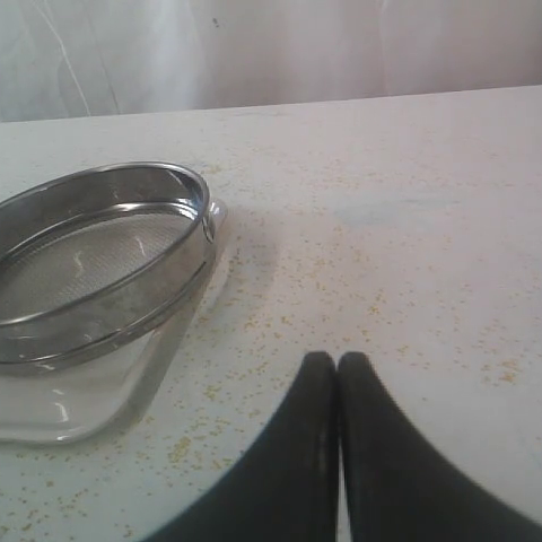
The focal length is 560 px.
Question: For someone behind the camera facing the same way, is the white tray at pixel column 67, row 409 on their left-hand side?
Answer: Yes

Question: From the camera's view, does the sieve at pixel column 78, row 261 add to the count of things on the gripper's left side?
Answer: Yes

